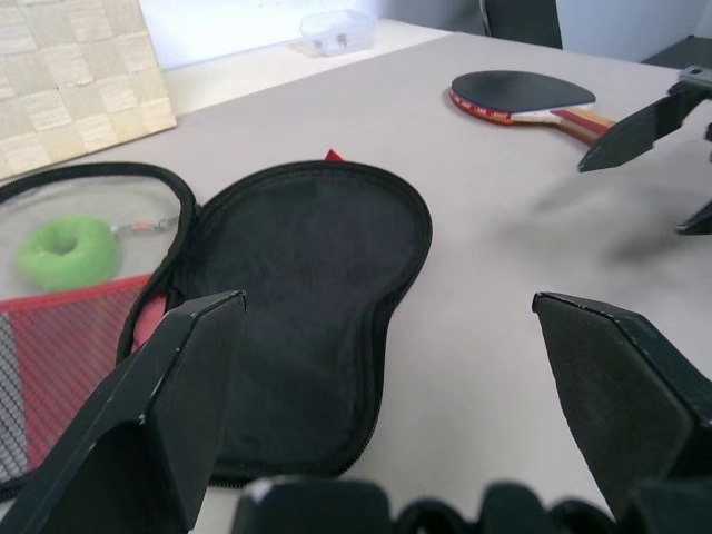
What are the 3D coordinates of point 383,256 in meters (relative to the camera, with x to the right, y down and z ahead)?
(0.017, -0.008, 0.283)

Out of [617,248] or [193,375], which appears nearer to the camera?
[193,375]

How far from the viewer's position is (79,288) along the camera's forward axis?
259mm

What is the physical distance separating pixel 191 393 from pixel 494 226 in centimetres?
27.4

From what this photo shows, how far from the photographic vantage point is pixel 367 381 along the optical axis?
0.21 m

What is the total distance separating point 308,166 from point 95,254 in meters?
0.17

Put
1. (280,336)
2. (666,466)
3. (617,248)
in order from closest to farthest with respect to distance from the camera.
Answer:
(666,466) → (280,336) → (617,248)

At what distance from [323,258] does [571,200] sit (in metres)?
0.20

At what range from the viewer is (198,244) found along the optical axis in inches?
11.53

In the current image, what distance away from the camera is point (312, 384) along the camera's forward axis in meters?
0.21

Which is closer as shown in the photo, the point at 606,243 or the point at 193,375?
the point at 193,375

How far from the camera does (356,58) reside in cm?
64.0

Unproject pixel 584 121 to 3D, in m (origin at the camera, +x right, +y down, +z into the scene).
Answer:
(0.212, -0.138, 0.407)

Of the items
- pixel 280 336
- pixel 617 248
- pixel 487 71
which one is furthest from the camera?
pixel 487 71

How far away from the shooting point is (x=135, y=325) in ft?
0.78

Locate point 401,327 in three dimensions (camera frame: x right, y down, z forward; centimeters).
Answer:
(2.5, 3.2, 24.3)

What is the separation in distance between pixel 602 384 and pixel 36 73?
45.4 cm

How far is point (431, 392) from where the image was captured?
0.21 meters

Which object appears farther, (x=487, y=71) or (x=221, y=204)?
(x=487, y=71)

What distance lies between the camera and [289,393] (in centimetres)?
21.0

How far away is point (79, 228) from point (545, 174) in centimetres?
35.4

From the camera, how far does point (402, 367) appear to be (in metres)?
0.22

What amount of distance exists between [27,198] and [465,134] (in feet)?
1.26
